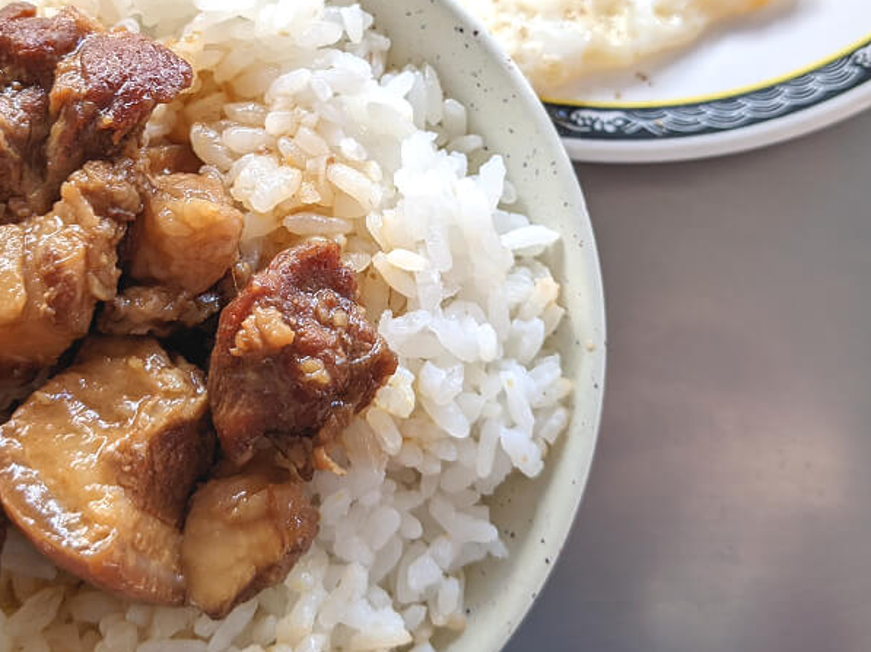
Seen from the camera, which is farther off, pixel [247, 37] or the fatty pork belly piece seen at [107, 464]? pixel [247, 37]
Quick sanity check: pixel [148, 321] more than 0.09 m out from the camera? yes
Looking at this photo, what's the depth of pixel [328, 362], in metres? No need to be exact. about 0.17 m
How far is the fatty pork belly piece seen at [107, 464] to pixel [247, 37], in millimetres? about 63 mm
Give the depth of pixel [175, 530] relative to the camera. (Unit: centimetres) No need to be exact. about 17 cm
